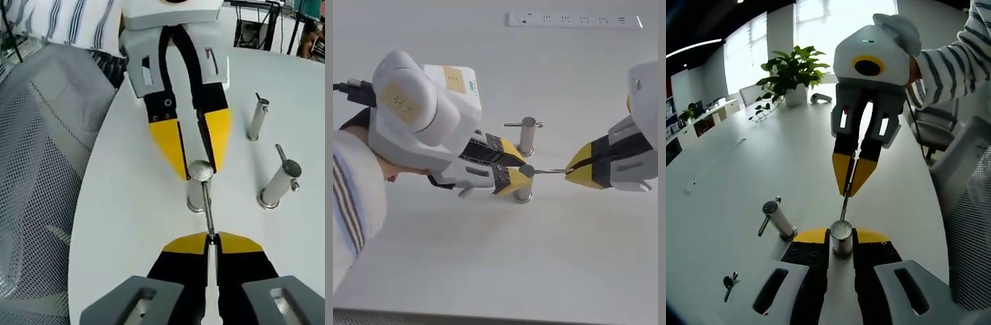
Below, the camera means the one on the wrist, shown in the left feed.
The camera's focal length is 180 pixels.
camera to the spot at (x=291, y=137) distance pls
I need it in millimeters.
approximately 223 mm
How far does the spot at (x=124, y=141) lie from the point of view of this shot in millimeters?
approximately 258 mm
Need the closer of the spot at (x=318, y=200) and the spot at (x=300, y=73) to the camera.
the spot at (x=318, y=200)
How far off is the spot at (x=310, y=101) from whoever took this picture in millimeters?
approximately 273 mm
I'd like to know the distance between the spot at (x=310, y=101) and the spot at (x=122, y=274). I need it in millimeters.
approximately 434 mm
